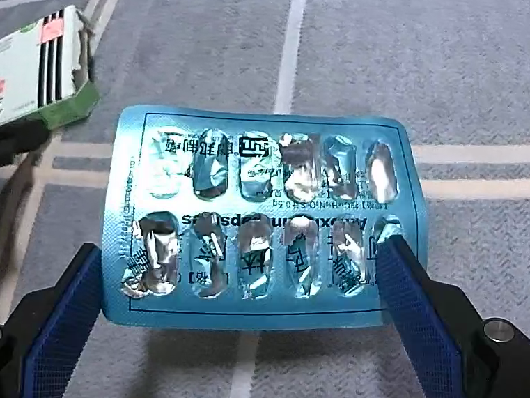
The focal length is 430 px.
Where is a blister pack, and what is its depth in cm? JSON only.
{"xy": [242, 222], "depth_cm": 11.7}
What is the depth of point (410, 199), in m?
0.122
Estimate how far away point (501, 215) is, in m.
0.142
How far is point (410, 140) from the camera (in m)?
0.166
